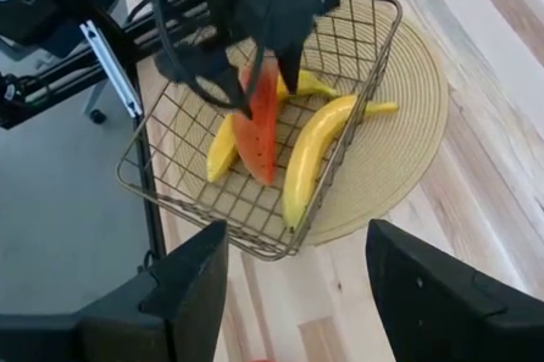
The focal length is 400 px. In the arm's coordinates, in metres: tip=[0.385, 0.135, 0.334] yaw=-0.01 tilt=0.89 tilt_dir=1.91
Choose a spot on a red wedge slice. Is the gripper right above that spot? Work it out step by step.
Red wedge slice: at (261, 123)
Going straight down, the gripper lands at: (407, 329)
Offset right in the picture ~ -0.119 m
Offset up in the picture ~ 0.218 m
Picture right, in the arm's axes = (cos(yaw), sin(yaw)) = (cos(-0.01), sin(-0.01)) = (1.000, -0.010)
Picture up, in the arm's axes = (-sin(yaw), cos(yaw)) = (0.010, 1.000)
Move = offset right * picture right + offset up * picture up = -0.119 * (1.000, -0.010) + 0.218 * (0.010, 1.000) = (-0.117, 0.219) m
Goal = tip + move = (0.385, 0.135) + (-0.117, 0.219) = (0.268, 0.354) m
Length of the move = sqrt((-0.117)**2 + 0.219**2) = 0.248 m
Lined up (within 0.02 m)? 0.248 >= 0.02, so no
